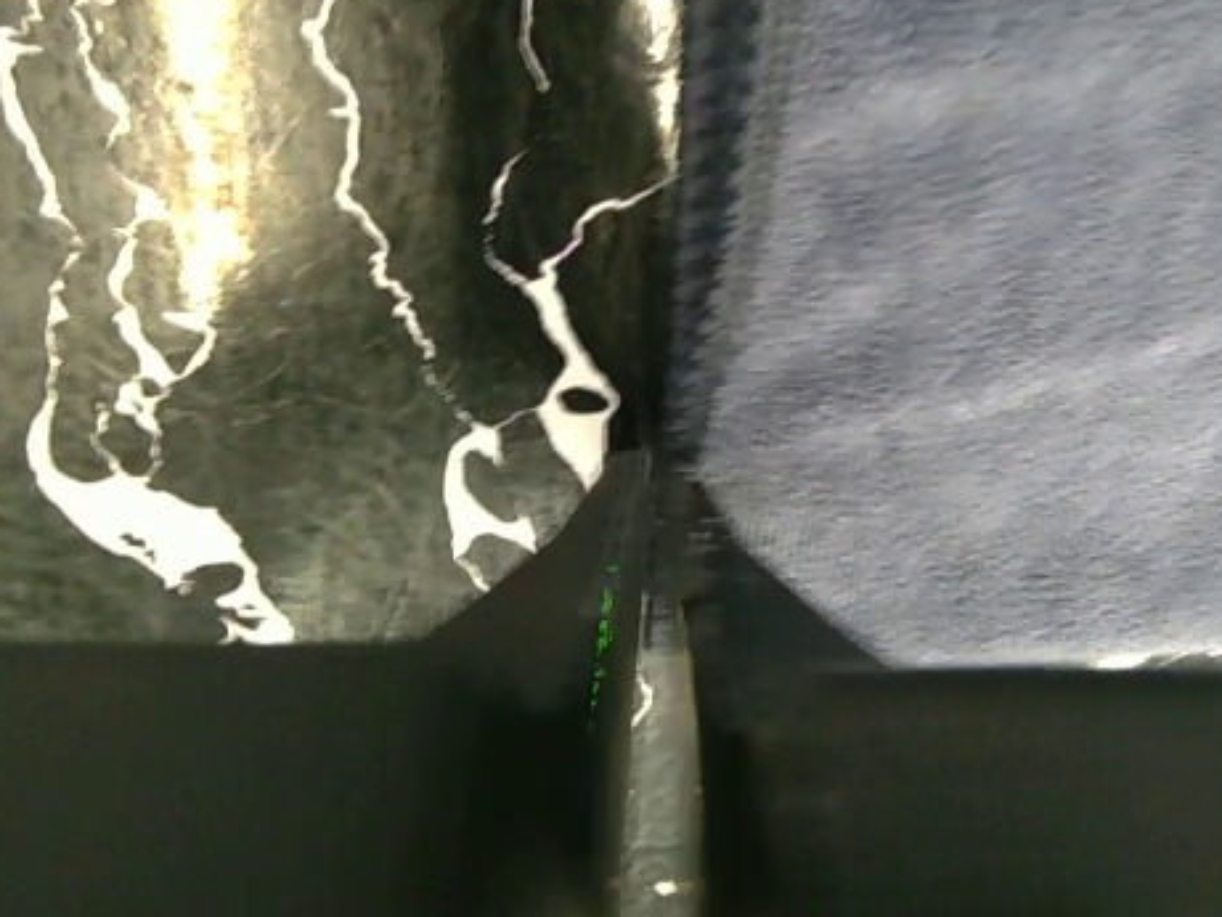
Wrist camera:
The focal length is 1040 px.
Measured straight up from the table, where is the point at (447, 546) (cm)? 0.0
